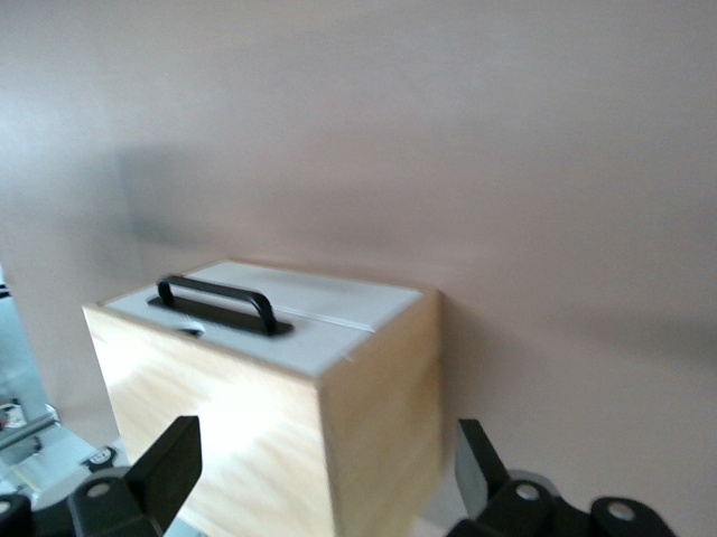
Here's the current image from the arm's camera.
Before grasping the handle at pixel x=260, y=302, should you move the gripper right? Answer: no
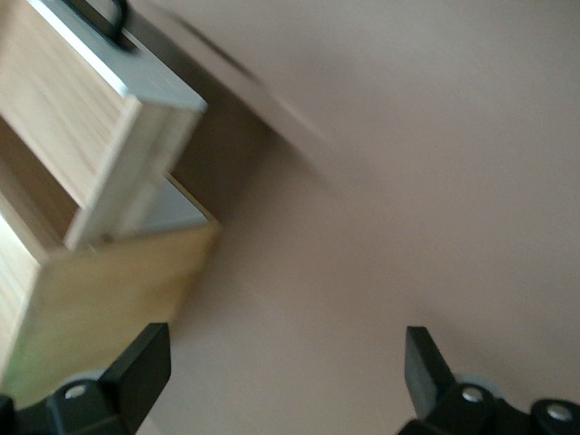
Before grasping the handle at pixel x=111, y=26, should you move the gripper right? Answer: no
